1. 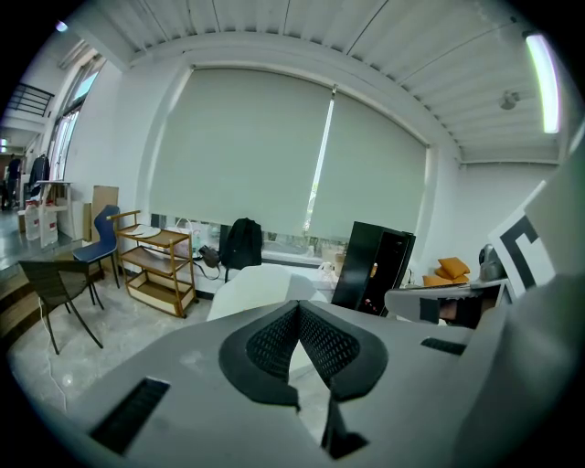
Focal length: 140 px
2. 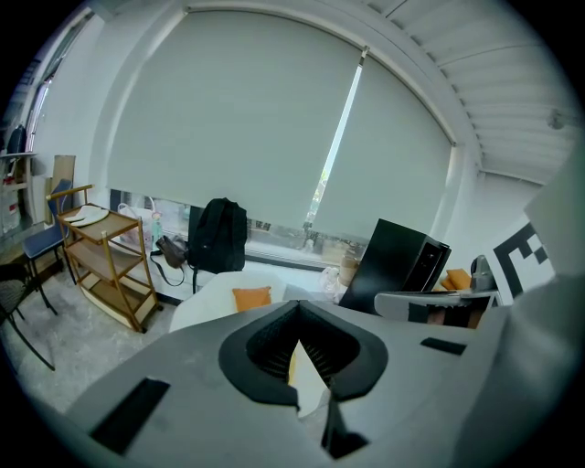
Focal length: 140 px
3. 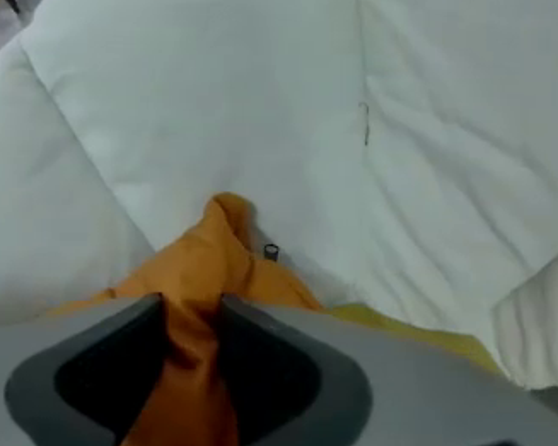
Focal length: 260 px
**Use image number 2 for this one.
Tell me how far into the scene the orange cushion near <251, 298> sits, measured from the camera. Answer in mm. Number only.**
626

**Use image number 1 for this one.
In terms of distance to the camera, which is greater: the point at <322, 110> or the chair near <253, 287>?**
point at <322, 110>

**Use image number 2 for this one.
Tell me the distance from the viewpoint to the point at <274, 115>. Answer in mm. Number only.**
735

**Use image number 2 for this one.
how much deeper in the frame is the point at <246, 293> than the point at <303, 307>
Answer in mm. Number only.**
536

